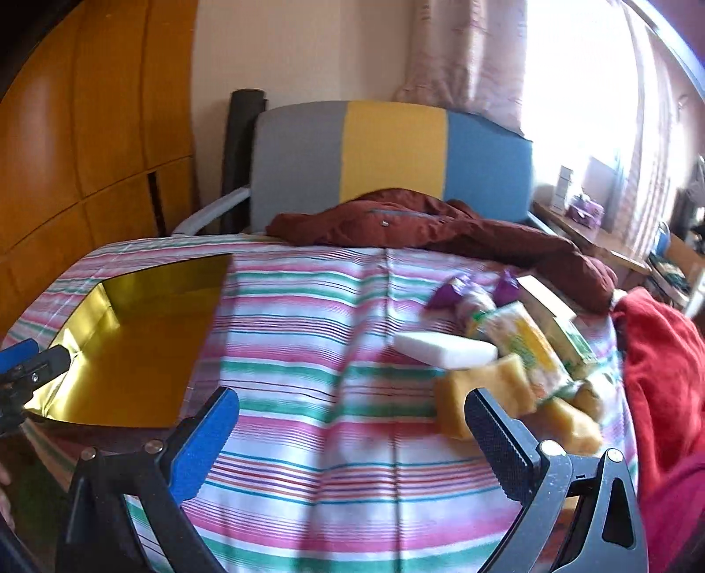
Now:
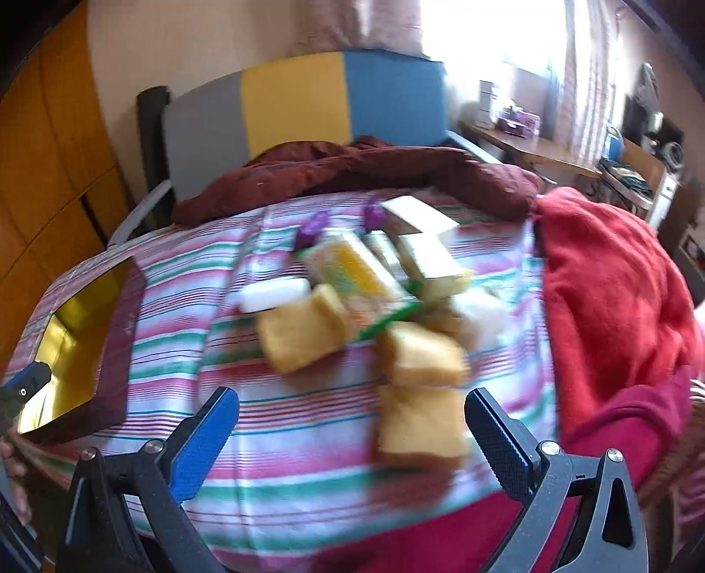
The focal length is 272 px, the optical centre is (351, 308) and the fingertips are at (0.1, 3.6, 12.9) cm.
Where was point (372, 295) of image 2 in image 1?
[547, 370]
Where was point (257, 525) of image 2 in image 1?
out of view
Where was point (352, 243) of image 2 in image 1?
[527, 317]
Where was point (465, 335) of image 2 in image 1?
[597, 413]
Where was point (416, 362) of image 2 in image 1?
[580, 433]
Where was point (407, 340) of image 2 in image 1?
[573, 414]
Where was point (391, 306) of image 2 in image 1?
[559, 382]
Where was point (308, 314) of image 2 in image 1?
[496, 380]
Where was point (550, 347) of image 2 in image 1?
[633, 427]
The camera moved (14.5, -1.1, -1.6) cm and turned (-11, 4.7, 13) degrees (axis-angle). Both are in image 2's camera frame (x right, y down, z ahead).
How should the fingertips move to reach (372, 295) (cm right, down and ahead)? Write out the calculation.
Same point in image 1: (547, 370)
Lens distortion: too large to triangulate
Estimated depth ≈ 22.3 cm
Right of the camera = (x − centre x) × depth / focal length = (372 − 351) × 22.3 / 272 = 1.7 cm
Down from the camera = (y − centre y) × depth / focal length = (295 − 308) × 22.3 / 272 = -1.1 cm
From the fingertips = (right, down, depth) − fingertips = (1.7, -1.1, 22.3) − (0.1, 3.6, 12.9) = (1.6, -4.7, 9.4) cm
Between the fingers? no
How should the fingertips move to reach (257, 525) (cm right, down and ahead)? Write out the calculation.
Same point in image 1: out of view, so can't triangulate
Estimated depth ≈ 15.0 cm
Right of the camera ≈ -7.3 cm
Down from the camera ≈ 16.8 cm
From the fingertips = (right, down, depth) − fingertips = (-7.3, 16.8, 15.0) − (0.1, 3.6, 12.9) = (-7.4, 13.2, 2.1) cm
Between the fingers? no
